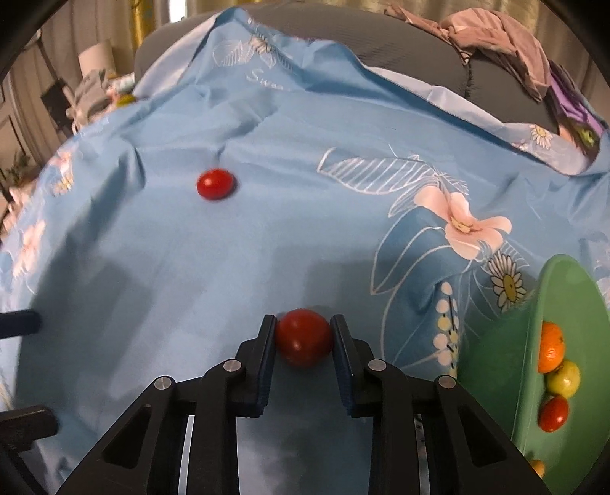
Question: Check whether the width of the red tomato at pixel 304,336 is under 1.3 cm.
Answer: no

Question: How much is the distance from the blue cloth at pixel 373,206 to the red tomato at pixel 304,336, in centimetres? Number only.
Answer: 11.3

Question: The red tomato at pixel 304,336 or the blue cloth at pixel 373,206: which one is farther away from the camera?
Answer: blue cloth

